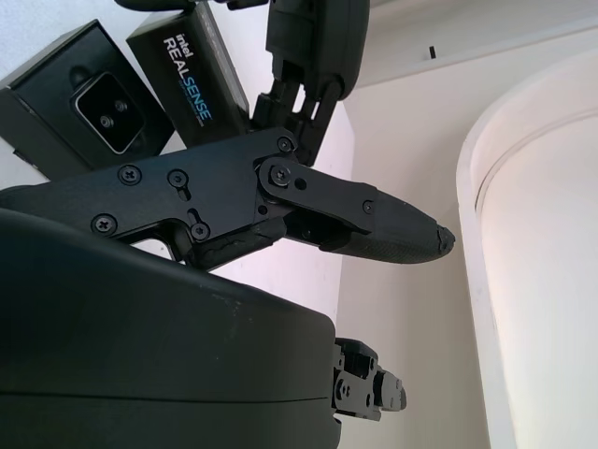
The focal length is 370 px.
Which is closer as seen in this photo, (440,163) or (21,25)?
(21,25)

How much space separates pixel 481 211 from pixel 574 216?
0.677ft

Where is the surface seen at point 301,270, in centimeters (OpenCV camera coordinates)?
(-0.9, 7.8, 63.3)

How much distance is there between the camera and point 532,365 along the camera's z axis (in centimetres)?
77.0

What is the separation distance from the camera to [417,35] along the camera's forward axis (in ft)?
4.928

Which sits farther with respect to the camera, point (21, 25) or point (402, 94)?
point (402, 94)

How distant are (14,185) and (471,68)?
1345mm

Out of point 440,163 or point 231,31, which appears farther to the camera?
point 440,163

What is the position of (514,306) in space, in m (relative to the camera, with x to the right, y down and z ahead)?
(0.480, 0.187, 0.842)

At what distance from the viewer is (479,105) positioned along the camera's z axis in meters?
1.142

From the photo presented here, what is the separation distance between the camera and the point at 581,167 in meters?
0.918

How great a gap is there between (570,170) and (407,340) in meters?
0.599

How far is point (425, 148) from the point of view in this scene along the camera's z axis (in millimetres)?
1152

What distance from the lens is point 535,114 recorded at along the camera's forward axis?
3.174 feet

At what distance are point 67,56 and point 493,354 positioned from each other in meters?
0.739

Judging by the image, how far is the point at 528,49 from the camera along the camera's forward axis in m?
1.157

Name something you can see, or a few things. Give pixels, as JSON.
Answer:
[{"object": "lid", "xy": [188, 79]}]

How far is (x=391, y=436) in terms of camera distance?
79.0cm
